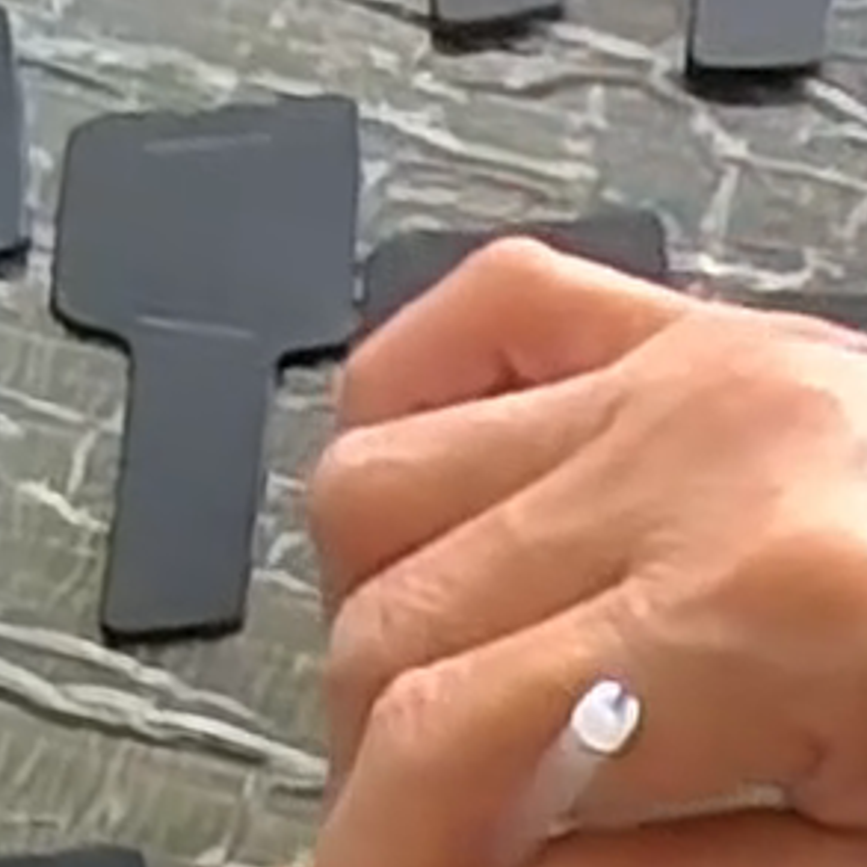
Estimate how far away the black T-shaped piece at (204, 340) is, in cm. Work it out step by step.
Edges: (204, 110), (204, 633)
Actual span ≈ 7.9 cm
Span in pixels = 633 − 110 = 523 px
Focal length ≈ 2230 px
Distance = focal length × actual span ÷ span in pixels = 2230 × 7.9 ÷ 523 = 33.7 cm
